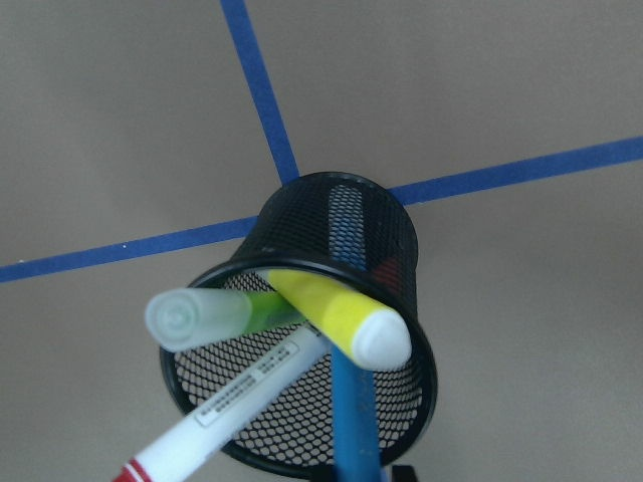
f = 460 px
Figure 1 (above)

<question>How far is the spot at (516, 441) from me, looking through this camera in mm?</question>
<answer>I'd estimate 264 millimeters.</answer>
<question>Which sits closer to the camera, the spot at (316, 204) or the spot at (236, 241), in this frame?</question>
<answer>Closer: the spot at (316, 204)</answer>
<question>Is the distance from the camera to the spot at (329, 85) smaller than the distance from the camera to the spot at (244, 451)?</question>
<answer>no</answer>
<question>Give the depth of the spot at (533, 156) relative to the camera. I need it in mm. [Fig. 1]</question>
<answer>The camera is 198 millimeters from the spot at (533, 156).</answer>
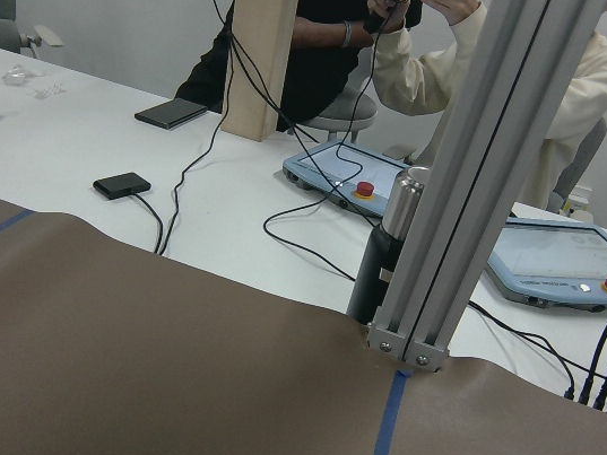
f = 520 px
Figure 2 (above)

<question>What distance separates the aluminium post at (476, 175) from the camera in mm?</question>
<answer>The camera is 365 millimeters from the aluminium post at (476, 175).</answer>
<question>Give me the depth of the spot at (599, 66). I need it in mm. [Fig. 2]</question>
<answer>Its depth is about 1136 millimeters.</answer>
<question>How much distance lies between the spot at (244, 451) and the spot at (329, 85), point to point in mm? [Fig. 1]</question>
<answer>roughly 150 millimeters</answer>
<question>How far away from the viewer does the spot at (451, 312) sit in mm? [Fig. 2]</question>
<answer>It's 416 millimeters away.</answer>
